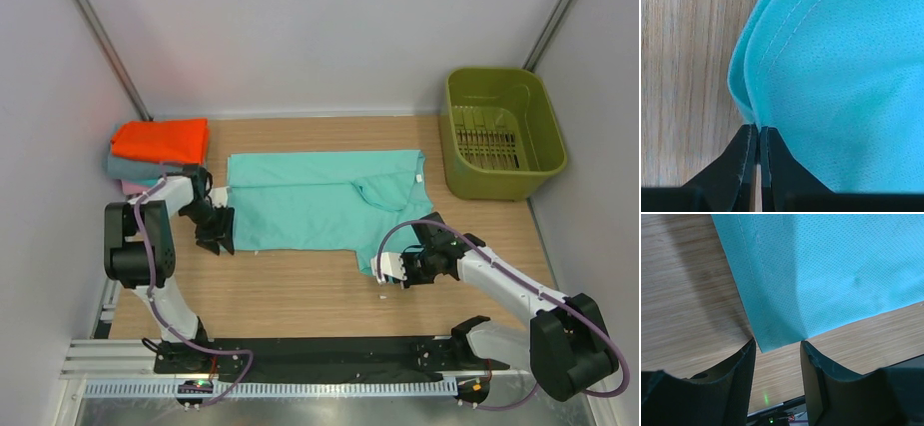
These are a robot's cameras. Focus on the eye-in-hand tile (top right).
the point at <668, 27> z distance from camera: 0.141 meters
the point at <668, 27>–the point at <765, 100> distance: 0.048 meters
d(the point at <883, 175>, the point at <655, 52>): 0.120 meters
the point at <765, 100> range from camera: 0.158 meters
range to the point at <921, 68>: 0.166 meters
